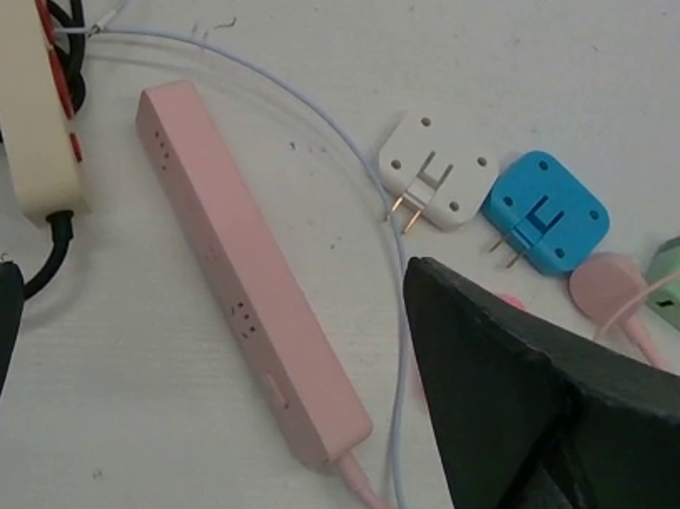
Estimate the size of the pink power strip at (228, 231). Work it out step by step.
Physical size ≈ 19.7 cm
Edge pixels: (156, 87), (341, 456)
Size in pixels = sqrt((341 - 156)^2 + (456 - 87)^2) = 413 px
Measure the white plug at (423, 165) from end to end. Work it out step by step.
Physical size ≈ 6.5 cm
Edge pixels: (393, 133), (472, 216)
Size in pixels = sqrt((472 - 393)^2 + (216 - 133)^2) = 115 px
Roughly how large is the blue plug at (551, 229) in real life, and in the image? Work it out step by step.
Physical size ≈ 6.5 cm
Edge pixels: (499, 177), (583, 261)
Size in pixels = sqrt((583 - 499)^2 + (261 - 177)^2) = 119 px
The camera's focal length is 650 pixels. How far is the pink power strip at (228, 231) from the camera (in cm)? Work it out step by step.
Depth = focal length * physical size / size in pixels = 650 * 19.7 / 413 = 31.0 cm
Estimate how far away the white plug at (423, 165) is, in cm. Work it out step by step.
Depth = focal length * physical size / size in pixels = 650 * 6.5 / 115 = 36.7 cm
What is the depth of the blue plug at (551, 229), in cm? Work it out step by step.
Depth = focal length * physical size / size in pixels = 650 * 6.5 / 119 = 35.5 cm
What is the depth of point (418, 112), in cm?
38.6
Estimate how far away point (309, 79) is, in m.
0.403
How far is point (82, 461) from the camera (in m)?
0.303
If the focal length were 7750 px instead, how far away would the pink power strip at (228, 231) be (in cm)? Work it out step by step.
Depth = focal length * physical size / size in pixels = 7750 * 19.7 / 413 = 369.7 cm
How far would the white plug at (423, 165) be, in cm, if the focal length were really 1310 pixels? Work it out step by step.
Depth = focal length * physical size / size in pixels = 1310 * 6.5 / 115 = 74.0 cm
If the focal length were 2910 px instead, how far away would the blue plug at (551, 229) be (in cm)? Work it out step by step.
Depth = focal length * physical size / size in pixels = 2910 * 6.5 / 119 = 158.9 cm
